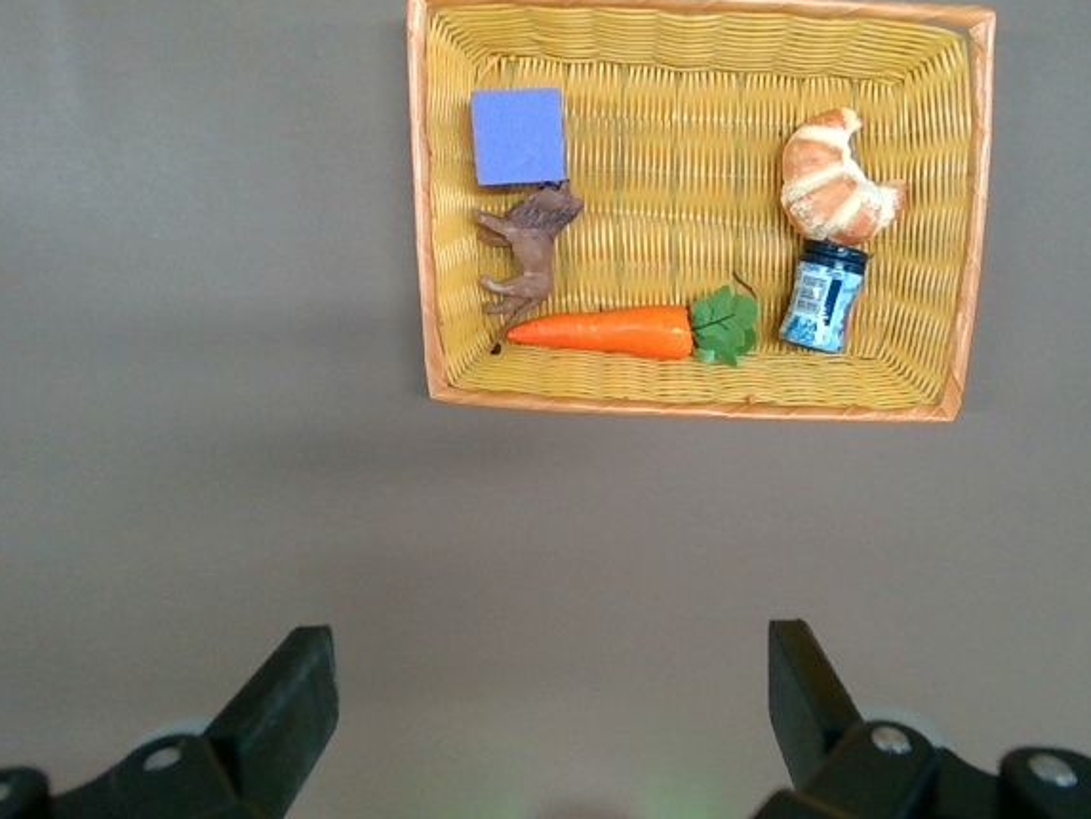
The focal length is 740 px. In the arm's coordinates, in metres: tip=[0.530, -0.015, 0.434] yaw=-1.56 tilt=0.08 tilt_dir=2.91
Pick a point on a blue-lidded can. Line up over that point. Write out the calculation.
Blue-lidded can: at (831, 271)
Spot straight below the gripper: (594, 340)
Offset right in the picture ≈ 0.174 m
Offset up in the picture ≈ 0.053 m
Picture right, in the arm's axes = (cos(yaw), sin(yaw)) = (cos(-1.56), sin(-1.56)) = (0.011, -1.000)
Picture up, in the arm's axes = (-sin(yaw), cos(yaw)) = (1.000, 0.011)
Move = offset right × picture right + offset up × picture up = 0.174 × (0.011, -1.000) + 0.053 × (1.000, 0.011) = (0.055, -0.173) m
Target = tip + move = (0.530, -0.015) + (0.055, -0.173) = (0.585, -0.188) m
Distance to move = √(0.055² + (-0.173)²) = 0.182 m
Lined up before moving (within 0.02 m)? 0.182 ≥ 0.02, so no
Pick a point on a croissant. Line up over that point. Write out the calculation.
Croissant: at (831, 200)
Spot straight below the gripper: (594, 340)
Offset right in the picture ≈ 0.170 m
Offset up in the picture ≈ 0.103 m
Picture right, in the arm's axes = (cos(yaw), sin(yaw)) = (cos(-1.56), sin(-1.56)) = (0.011, -1.000)
Picture up, in the arm's axes = (-sin(yaw), cos(yaw)) = (1.000, 0.011)
Move = offset right × picture right + offset up × picture up = 0.170 × (0.011, -1.000) + 0.103 × (1.000, 0.011) = (0.105, -0.169) m
Target = tip + move = (0.530, -0.015) + (0.105, -0.169) = (0.635, -0.184) m
Distance to move = √(0.105² + (-0.169)²) = 0.199 m
Lined up before moving (within 0.02 m)? 0.199 ≥ 0.02, so no
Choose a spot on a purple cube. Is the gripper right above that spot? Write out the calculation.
Purple cube: at (516, 122)
Spot straight below the gripper: (594, 340)
Offset right in the picture ≈ -0.049 m
Offset up in the picture ≈ 0.156 m
Picture right, in the arm's axes = (cos(yaw), sin(yaw)) = (cos(-1.56), sin(-1.56)) = (0.011, -1.000)
Picture up, in the arm's axes = (-sin(yaw), cos(yaw)) = (1.000, 0.011)
Move = offset right × picture right + offset up × picture up = -0.049 × (0.011, -1.000) + 0.156 × (1.000, 0.011) = (0.155, 0.051) m
Target = tip + move = (0.530, -0.015) + (0.155, 0.051) = (0.685, 0.036) m
Distance to move = √(0.155² + 0.051²) = 0.163 m
Lined up (within 0.02 m)? 0.163 ≥ 0.02, so no
